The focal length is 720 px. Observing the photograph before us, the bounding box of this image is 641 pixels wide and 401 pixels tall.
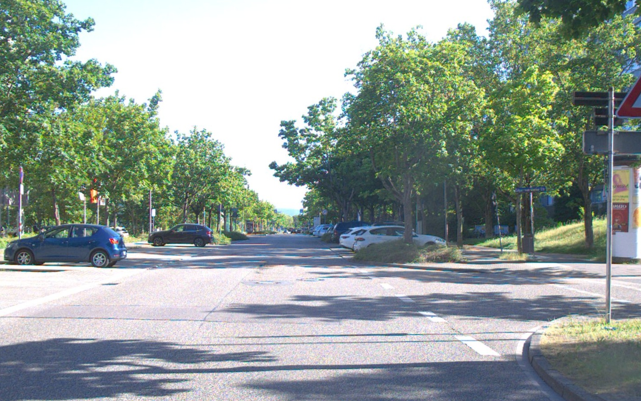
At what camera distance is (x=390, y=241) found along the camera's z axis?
3331 cm

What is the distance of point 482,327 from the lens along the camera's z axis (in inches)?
428

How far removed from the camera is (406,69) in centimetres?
2806

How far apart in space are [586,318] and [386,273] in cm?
1208

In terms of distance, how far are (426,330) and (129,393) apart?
5222mm

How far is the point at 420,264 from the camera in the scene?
2711 centimetres

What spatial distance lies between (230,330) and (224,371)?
2909mm

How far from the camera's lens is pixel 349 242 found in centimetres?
3951

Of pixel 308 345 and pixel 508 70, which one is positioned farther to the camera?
pixel 508 70

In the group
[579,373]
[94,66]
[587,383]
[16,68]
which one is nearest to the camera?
[587,383]

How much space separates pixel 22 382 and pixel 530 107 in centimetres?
2792

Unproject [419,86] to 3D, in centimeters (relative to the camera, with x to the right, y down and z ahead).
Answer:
(374, -408, 2730)

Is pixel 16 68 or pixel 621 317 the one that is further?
pixel 16 68

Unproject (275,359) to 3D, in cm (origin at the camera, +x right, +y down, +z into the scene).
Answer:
(-51, 172, 815)

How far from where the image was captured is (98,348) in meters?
8.80

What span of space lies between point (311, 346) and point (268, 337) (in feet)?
3.39

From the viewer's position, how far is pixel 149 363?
7.87 meters

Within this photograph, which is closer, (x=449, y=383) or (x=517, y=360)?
(x=449, y=383)

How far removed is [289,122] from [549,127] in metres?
33.9

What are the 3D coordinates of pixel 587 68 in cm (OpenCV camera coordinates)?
(1261, -596, 3438)

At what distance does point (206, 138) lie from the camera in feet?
255

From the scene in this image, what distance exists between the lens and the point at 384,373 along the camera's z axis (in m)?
7.61

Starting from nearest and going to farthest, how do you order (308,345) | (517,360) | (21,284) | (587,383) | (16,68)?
(587,383), (517,360), (308,345), (21,284), (16,68)
